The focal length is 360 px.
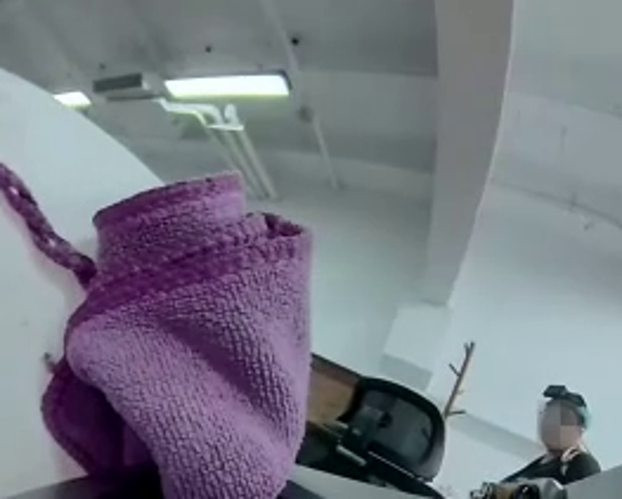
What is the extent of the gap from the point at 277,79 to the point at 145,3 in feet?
5.777

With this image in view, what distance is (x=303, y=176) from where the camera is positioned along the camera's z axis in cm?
408.4

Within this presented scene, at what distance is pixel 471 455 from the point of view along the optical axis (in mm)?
2558

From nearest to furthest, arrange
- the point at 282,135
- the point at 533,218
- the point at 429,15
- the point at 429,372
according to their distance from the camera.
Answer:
the point at 429,15
the point at 429,372
the point at 533,218
the point at 282,135

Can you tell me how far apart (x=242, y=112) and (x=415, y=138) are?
1713 mm

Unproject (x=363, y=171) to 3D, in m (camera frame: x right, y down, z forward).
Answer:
(0.529, -0.776, 3.666)

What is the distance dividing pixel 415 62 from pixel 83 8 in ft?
11.263

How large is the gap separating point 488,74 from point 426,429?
1069 millimetres

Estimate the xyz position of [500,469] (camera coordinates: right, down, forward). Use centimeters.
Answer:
(155.6, 162.0, 247.6)

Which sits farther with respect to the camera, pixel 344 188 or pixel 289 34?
pixel 344 188

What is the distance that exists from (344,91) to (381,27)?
65.5 cm

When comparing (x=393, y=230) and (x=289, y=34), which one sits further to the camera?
(x=393, y=230)

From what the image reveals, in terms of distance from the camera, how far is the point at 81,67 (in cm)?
401.3

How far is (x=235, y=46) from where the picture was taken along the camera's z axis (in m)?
3.046

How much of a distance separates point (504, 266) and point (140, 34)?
4163 mm

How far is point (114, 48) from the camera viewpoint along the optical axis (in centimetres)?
352.7

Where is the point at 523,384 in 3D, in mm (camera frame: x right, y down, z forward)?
(1738, 1009, 2702)

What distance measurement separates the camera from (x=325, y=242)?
144.99 inches

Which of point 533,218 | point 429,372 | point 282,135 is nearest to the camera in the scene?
point 429,372

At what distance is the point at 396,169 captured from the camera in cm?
347.3

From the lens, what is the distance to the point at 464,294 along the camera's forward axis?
3.081 meters

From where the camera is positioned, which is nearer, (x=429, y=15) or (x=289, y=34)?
(x=429, y=15)

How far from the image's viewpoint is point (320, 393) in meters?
3.112
